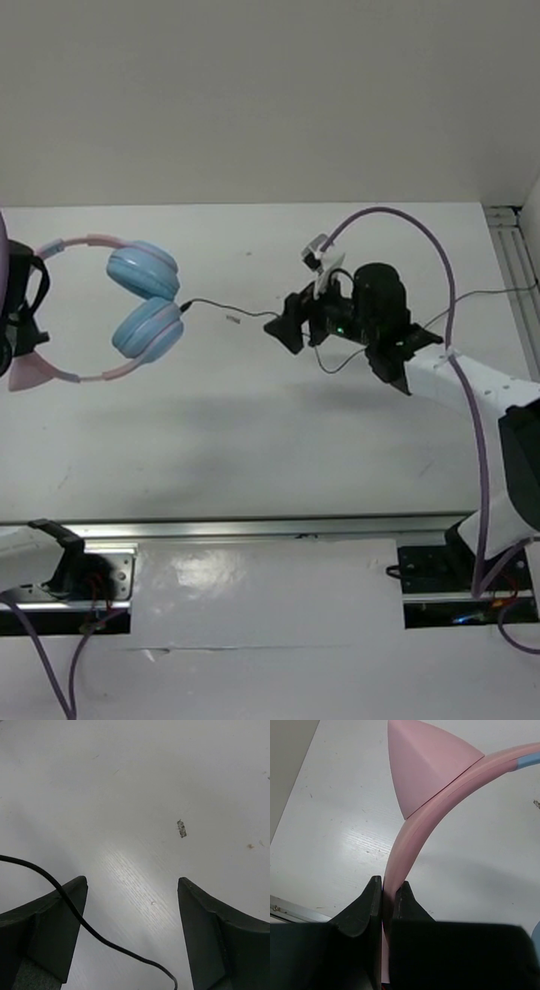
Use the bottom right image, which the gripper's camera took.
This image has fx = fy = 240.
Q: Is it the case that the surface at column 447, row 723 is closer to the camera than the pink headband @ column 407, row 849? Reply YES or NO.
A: NO
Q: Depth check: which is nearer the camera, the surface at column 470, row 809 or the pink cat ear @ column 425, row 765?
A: Of the surface at column 470, row 809 and the pink cat ear @ column 425, row 765, the one in front from the camera's view is the pink cat ear @ column 425, row 765.
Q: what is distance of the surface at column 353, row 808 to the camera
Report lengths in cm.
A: The z-distance from the camera to the surface at column 353, row 808 is 52.8 centimeters.
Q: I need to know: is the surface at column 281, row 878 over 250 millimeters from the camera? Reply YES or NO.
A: YES
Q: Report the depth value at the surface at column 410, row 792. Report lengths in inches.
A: In this image, the depth of the surface at column 410, row 792 is roughly 4.7 inches.
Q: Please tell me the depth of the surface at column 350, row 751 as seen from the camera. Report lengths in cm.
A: The distance from the camera to the surface at column 350, row 751 is 54.1 centimeters.
